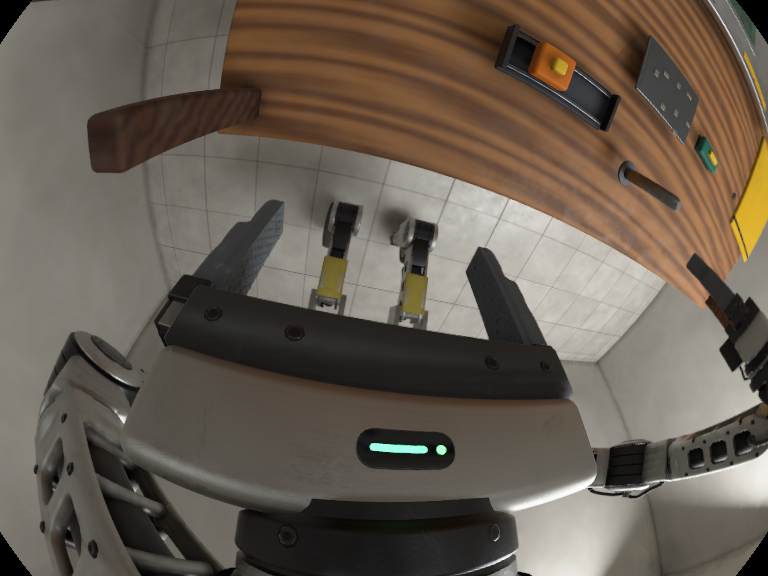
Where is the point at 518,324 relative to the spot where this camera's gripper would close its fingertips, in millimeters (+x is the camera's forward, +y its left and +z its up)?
(-45, -58, -44)

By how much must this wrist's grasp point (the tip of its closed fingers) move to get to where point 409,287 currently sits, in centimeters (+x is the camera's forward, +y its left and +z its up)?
(62.8, -7.4, -2.7)

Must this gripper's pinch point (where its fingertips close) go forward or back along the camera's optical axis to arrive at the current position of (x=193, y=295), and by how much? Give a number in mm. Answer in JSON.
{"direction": "back", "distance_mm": 92}

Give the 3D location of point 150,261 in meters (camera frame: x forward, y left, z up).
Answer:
(1.284, 1.474, 0.167)

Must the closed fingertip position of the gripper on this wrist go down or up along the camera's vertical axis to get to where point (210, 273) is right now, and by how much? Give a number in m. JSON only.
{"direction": "down", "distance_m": 0.023}

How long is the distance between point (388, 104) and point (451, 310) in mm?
1441

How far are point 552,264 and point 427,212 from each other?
33.69 inches

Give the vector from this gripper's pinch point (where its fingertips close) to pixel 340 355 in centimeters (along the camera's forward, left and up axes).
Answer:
(-9.2, 0.8, -4.3)

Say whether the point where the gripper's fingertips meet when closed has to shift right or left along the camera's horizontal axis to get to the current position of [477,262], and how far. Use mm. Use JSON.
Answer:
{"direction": "right", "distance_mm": 54}

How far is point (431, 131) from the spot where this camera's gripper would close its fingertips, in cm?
33.1

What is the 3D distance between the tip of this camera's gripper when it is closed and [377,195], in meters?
1.125

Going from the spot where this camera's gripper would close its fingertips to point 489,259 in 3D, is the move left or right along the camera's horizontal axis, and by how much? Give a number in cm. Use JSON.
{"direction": "right", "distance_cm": 5.9}

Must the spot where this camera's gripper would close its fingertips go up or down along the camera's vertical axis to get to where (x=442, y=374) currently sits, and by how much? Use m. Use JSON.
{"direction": "down", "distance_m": 0.048}

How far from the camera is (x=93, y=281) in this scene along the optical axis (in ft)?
2.615

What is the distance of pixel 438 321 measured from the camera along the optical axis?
1.734 m

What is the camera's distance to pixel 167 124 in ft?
0.544

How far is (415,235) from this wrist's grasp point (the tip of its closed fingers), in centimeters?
67.8

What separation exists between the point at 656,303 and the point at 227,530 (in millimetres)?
3362

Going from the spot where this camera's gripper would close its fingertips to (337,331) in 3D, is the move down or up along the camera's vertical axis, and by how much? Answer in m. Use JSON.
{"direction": "down", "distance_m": 0.038}

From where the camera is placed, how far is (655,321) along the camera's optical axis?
1.569m
